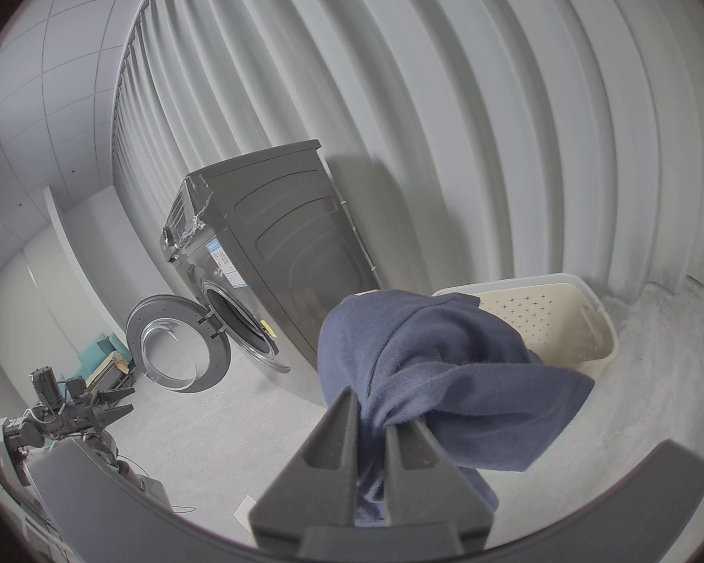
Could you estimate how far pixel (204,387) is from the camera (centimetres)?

77.9 centimetres

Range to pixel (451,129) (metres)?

0.491 metres

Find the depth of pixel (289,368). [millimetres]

637 millimetres

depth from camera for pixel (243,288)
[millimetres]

418 millimetres

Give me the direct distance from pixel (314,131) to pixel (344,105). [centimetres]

14.1 centimetres

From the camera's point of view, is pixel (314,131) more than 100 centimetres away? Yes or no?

no

